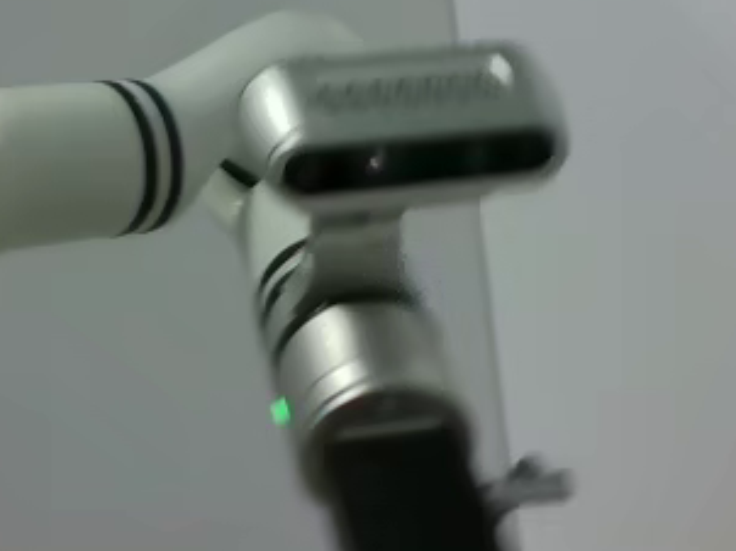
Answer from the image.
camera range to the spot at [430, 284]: 1.069 meters
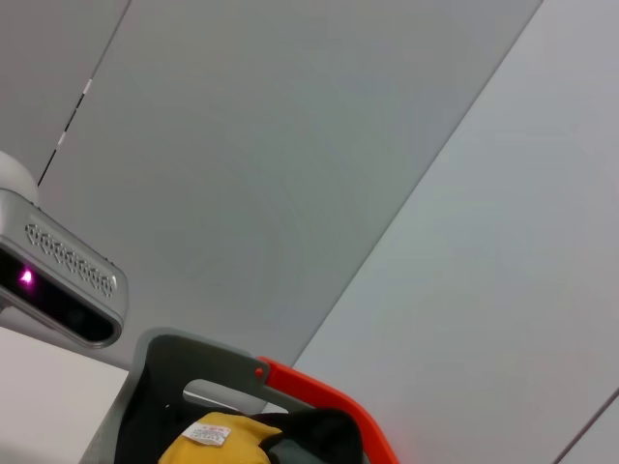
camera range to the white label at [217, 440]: 0.460 meters
